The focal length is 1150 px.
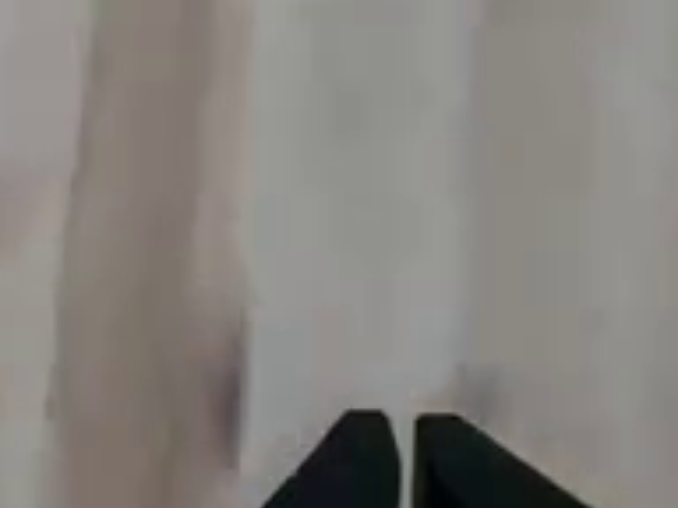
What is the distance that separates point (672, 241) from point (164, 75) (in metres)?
0.137

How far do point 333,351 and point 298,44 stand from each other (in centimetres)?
8.3

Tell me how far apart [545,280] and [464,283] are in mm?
20

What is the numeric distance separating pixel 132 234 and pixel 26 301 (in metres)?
0.032

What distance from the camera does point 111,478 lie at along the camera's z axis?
0.275 metres

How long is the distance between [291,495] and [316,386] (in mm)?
194

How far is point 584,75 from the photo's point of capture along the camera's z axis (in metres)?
0.297

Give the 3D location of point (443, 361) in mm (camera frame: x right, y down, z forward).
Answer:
(25, 26, 279)

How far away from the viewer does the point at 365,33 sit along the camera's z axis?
0.304m

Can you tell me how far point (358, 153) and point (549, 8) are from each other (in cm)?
6.4

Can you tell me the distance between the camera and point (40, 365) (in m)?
0.284

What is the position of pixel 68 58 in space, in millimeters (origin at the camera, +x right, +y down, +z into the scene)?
(-73, -53, 307)

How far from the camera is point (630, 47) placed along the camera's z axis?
0.298 m

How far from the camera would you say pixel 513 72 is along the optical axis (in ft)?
0.978

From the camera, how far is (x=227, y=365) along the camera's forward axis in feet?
0.923

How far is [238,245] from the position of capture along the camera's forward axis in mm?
290

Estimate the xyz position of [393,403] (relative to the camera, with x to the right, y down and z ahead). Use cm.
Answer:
(1.3, 3.6, 27.6)

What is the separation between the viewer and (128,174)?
0.296 meters
